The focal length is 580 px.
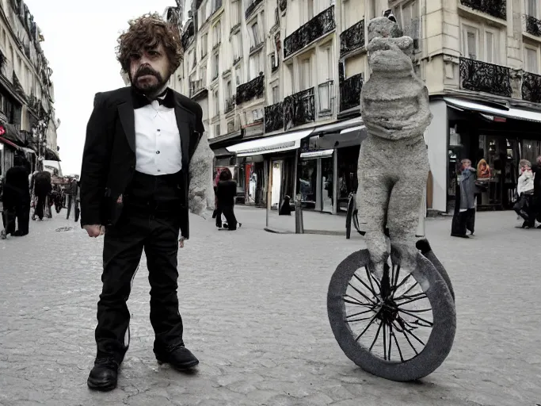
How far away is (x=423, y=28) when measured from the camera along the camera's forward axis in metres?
17.6

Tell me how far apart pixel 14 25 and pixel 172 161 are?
116 ft

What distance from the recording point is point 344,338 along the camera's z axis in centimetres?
320

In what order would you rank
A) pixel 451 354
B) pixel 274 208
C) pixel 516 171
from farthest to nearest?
pixel 274 208, pixel 516 171, pixel 451 354

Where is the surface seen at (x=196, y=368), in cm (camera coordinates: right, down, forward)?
(-40, 88, 310)

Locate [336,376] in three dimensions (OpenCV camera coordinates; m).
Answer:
(0.34, 0.90, 3.01)

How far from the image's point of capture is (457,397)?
2.71 metres

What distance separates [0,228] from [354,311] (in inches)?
492

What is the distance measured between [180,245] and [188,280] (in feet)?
9.88

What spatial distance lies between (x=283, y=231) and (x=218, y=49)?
26.0 metres

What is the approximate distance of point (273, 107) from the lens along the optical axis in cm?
2739

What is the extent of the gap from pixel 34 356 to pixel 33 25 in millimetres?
51876

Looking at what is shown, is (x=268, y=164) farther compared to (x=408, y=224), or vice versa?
(x=268, y=164)

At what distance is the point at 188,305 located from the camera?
4.83 meters

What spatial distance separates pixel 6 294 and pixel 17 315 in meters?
0.98

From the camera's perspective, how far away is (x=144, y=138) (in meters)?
3.03

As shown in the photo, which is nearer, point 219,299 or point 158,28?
point 158,28

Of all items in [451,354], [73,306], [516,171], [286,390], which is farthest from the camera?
[516,171]

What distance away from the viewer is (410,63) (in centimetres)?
296

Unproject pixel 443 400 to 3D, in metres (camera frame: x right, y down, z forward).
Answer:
(0.80, 0.91, 2.67)

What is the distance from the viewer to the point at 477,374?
305 cm

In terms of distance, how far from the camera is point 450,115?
17.2 meters

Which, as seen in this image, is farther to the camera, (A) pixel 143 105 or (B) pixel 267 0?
(B) pixel 267 0
